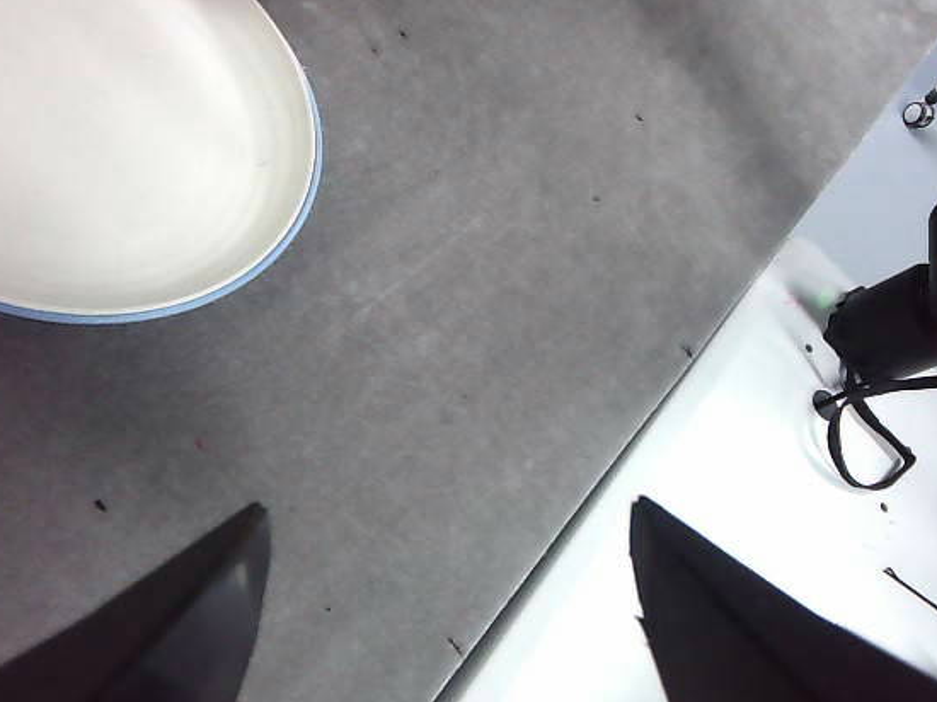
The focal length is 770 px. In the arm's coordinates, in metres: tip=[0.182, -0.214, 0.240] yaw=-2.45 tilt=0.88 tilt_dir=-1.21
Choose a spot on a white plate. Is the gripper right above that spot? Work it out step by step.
White plate: pixel (67, 116)
Spot straight below the gripper: (255, 641)
Gap right in the picture ≈ -0.105 m
Gap up in the picture ≈ 0.207 m
Picture right, in the arm's axes = (cos(yaw), sin(yaw)) = (cos(-2.45), sin(-2.45)) = (-0.770, -0.638)
Picture up, in the arm's axes = (-sin(yaw), cos(yaw)) = (0.638, -0.770)
Move = gap right × picture right + gap up × picture up = -0.105 × (-0.770, -0.638) + 0.207 × (0.638, -0.770) = (0.213, -0.092) m
Goal = tip + move = (0.182, -0.214) + (0.213, -0.092) = (0.395, -0.306) m
Length of the move = √(0.213² + (-0.092)²) = 0.232 m
Lined up (within 0.02 m)? 0.232 ≥ 0.02, so no
